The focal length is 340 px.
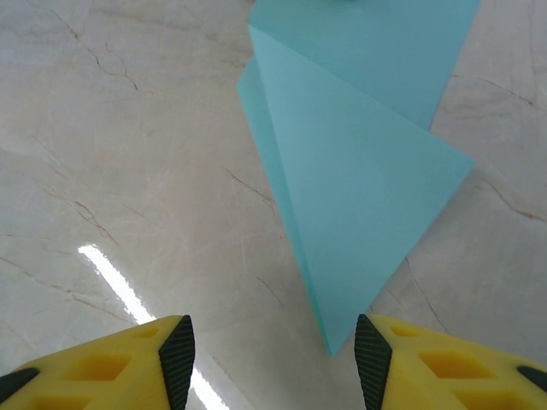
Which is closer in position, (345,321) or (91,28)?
(345,321)

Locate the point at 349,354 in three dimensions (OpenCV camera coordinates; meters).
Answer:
(0.034, 0.063, 0.141)

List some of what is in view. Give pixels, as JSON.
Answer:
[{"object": "folded paper", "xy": [360, 170]}]

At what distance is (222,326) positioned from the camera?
14.7 centimetres

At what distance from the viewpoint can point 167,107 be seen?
172 mm

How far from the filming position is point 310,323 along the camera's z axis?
0.475 ft

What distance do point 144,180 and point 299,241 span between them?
8.2 centimetres

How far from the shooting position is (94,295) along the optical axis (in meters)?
0.155

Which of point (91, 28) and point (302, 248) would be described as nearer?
point (302, 248)

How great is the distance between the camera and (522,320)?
0.137 meters

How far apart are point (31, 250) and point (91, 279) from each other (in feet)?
0.116

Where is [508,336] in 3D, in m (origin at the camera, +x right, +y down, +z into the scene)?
(0.098, 0.054, 0.137)

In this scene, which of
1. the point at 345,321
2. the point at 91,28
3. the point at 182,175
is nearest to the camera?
the point at 345,321

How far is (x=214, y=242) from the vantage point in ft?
0.511

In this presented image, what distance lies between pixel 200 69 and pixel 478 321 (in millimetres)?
175

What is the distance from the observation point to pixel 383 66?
0.166 metres

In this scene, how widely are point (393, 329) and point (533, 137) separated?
13.1 cm

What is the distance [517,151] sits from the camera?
15.2 cm
